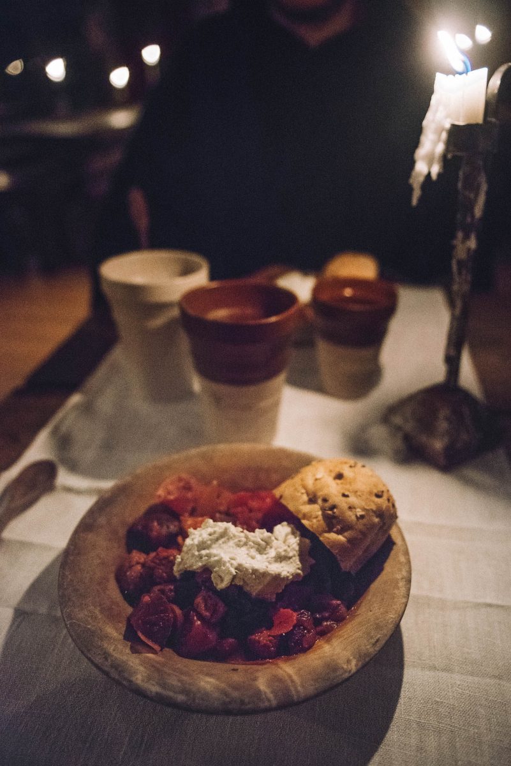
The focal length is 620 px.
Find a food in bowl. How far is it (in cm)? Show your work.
Position in the image: (252, 563)
Opposite edges: (130, 602), (394, 514)
Size in the image = sqrt((394 - 130)^2 + (602 - 514)^2) = 278 px
Physical size: about 15.9 cm
Depth = focal length * physical size / size in the image = 620 * 15.9 / 278 = 35.5 cm
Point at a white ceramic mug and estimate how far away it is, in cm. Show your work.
Position in the image: (153, 315)
Opposite edges: (147, 249), (161, 399)
Size in the image = sqrt((161 - 147)^2 + (399 - 249)^2) = 151 px
Physical size: about 13.7 cm
Depth = focal length * physical size / size in the image = 620 * 13.7 / 151 = 56.3 cm
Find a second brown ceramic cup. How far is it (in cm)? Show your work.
Position in the image: (239, 355)
Opposite edges: (239, 279), (241, 440)
Size in the image = sqrt((241 - 239)^2 + (440 - 279)^2) = 161 px
Physical size: about 12.8 cm
Depth = focal length * physical size / size in the image = 620 * 12.8 / 161 = 49.3 cm
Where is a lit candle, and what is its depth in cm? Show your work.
Position in the image: (448, 112)
Opposite edges: (412, 203), (467, 60)
Size in the image = sqrt((467 - 412)^2 + (203 - 60)^2) = 153 px
Physical size: about 9.4 cm
Depth = focal length * physical size / size in the image = 620 * 9.4 / 153 = 38.1 cm
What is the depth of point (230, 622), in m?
0.334
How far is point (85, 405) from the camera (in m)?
0.585
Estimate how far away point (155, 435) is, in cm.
55.6
